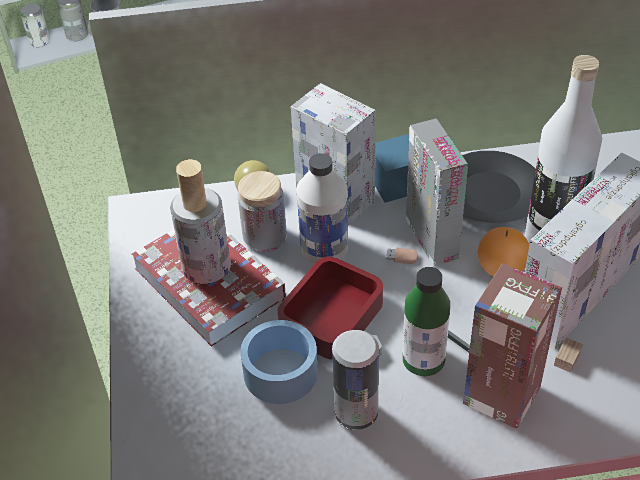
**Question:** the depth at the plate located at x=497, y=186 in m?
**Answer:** 1.49 meters

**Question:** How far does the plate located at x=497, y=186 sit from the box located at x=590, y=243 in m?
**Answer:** 0.32 meters

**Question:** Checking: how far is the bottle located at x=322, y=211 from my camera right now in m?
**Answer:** 1.32 meters

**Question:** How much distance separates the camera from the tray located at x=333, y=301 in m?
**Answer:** 1.35 meters

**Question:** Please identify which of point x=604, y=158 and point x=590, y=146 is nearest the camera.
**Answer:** point x=590, y=146

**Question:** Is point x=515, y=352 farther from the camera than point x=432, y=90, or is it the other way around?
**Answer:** point x=432, y=90

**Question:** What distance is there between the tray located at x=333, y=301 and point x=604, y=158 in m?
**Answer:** 0.50 meters

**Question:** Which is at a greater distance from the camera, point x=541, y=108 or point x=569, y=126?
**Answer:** point x=541, y=108

